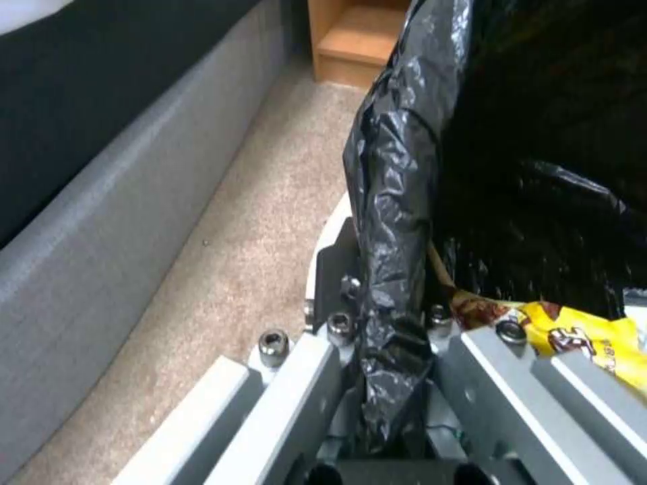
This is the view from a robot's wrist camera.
| point column 333, row 55 range from camera (metres) | 0.743 |
| estimated 3D distance, point column 172, row 238 to point column 94, row 86 (metres) | 0.197 |
| lens-to-point column 94, row 86 distance (metres) | 0.390 |
| direct distance point column 302, row 38–point column 333, row 55 (metres) | 0.172 |
| excess range of point column 172, row 238 relative to point column 35, row 415 (metres) | 0.140 |
| measured depth of point column 189, row 30 (metres) | 0.495 |
| point column 216, row 272 distance to camera (metres) | 0.520 |
